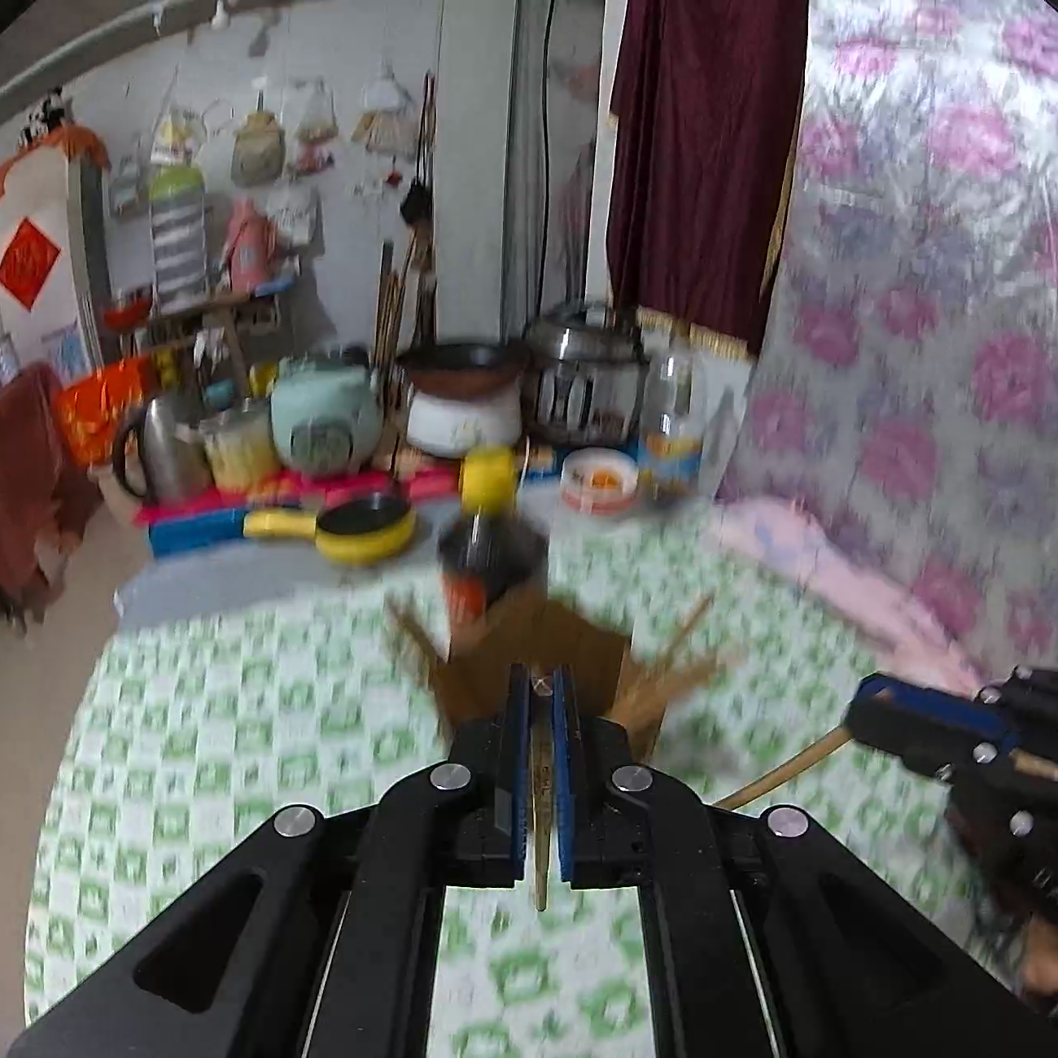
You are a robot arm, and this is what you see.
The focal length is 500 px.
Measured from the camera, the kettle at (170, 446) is 76.1 cm away.
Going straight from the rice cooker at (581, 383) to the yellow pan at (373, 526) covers 46.6 cm.
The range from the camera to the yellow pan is 68.9 cm.
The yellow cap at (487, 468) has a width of 3.5 cm.
